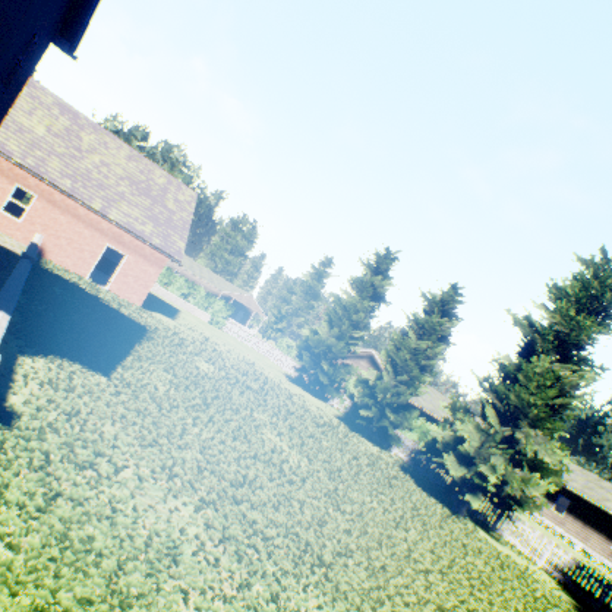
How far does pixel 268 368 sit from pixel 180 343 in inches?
554

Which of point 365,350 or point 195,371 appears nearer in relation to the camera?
point 195,371

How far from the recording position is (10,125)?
2206cm

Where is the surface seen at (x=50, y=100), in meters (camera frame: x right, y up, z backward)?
(-14.24, 11.42, -25.17)

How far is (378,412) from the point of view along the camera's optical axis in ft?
89.8

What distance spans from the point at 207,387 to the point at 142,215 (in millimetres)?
13644

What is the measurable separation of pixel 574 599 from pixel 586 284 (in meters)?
12.9

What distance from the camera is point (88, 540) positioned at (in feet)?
16.2

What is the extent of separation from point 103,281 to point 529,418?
77.4ft

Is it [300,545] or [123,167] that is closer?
[300,545]

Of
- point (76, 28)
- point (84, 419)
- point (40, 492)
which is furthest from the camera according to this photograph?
point (76, 28)

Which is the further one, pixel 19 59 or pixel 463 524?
pixel 463 524

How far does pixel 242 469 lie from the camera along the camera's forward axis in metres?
10.2

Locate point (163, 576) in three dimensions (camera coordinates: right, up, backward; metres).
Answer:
(-1.63, -3.08, -5.18)

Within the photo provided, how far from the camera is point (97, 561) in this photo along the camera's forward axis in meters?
4.75

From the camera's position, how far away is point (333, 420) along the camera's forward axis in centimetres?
2777

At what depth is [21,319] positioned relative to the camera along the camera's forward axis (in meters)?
11.0

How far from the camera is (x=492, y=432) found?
21.2m

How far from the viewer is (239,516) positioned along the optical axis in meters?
7.78

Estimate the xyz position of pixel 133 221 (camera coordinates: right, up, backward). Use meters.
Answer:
(-9.33, 4.53, -24.69)

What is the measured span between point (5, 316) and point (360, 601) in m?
7.54

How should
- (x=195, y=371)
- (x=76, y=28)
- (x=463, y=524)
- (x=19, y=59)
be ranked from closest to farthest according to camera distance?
(x=19, y=59) → (x=76, y=28) → (x=195, y=371) → (x=463, y=524)

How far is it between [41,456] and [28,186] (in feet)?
66.9
